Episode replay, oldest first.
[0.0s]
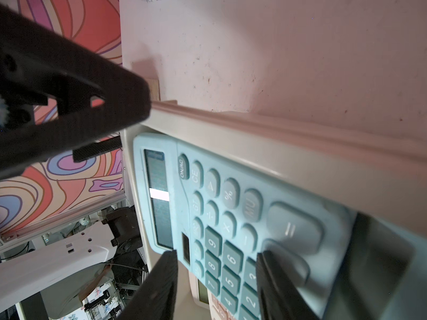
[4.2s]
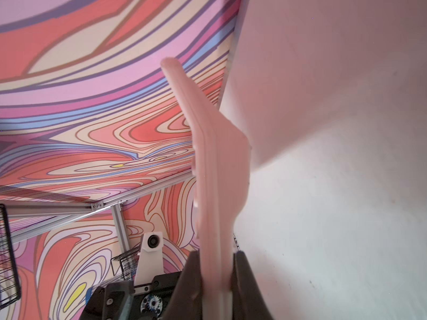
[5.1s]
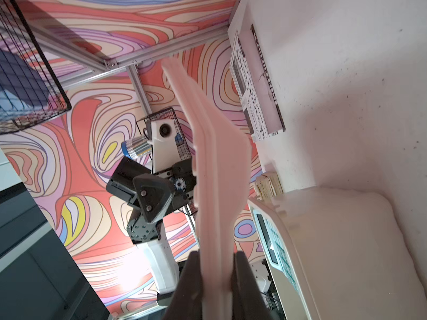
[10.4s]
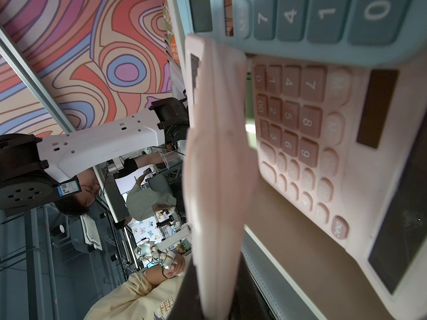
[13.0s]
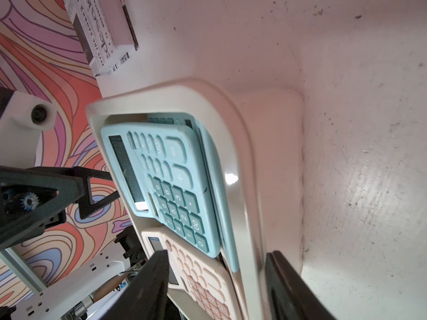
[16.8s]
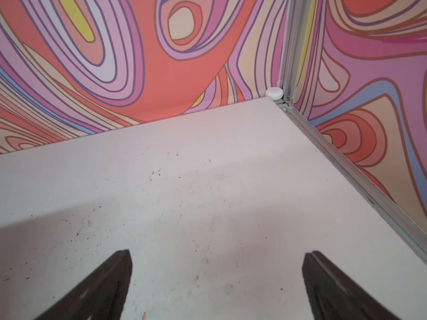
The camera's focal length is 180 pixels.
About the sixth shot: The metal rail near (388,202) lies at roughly 26.3 cm from the camera.
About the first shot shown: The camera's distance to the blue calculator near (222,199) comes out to 10.4 cm.
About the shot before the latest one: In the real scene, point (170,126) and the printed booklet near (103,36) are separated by 33.2 cm, point to point.
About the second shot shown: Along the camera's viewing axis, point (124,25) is 16.1 cm out.
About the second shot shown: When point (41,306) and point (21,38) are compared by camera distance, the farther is point (41,306).
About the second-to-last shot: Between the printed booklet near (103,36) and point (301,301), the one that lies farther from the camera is the printed booklet near (103,36).
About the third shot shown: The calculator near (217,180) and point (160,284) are 48.1 cm apart.
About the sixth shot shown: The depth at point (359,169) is 31.1 cm.
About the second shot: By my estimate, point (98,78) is 20.5 cm from the camera.
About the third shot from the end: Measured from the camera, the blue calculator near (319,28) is 7.3 cm away.
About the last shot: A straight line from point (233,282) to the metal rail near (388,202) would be 26.3 cm long.
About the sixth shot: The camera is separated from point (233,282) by 20.7 cm.
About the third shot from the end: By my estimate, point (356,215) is 10.6 cm from the camera.
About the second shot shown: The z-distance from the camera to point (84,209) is 64.6 cm.
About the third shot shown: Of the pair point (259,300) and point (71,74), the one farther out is point (71,74).
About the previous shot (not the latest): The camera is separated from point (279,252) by 8.8 cm.
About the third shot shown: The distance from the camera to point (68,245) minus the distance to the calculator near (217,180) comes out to 73.6 cm.
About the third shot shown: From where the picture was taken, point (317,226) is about 19.6 cm away.
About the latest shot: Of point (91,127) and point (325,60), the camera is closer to point (325,60).
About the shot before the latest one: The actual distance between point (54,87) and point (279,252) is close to 70.2 cm.
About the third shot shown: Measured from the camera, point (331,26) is 21.8 cm away.
